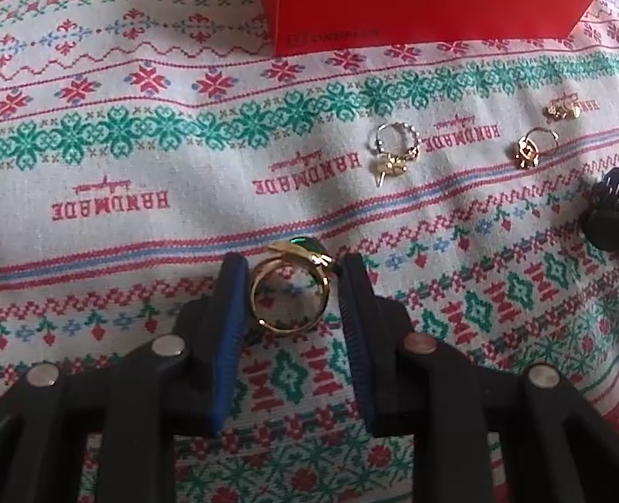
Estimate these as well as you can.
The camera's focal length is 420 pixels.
In this picture, how far from the camera is the patterned cloth @ 36,114 in cm? Digits only. 12.5
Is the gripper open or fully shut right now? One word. Open
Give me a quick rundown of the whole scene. A two-jaw gripper is positioned around a gold ring with a green part on top, above a cloth with red, green and blue folk-style patterns. A few small pieces of jewelry lie on the cloth to the upper right. Part of a red object shows at the top edge, and something dark is at the right edge.
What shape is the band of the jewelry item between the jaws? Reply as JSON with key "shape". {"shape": "circular"}
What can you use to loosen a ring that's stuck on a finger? Soapy water or hand lotion
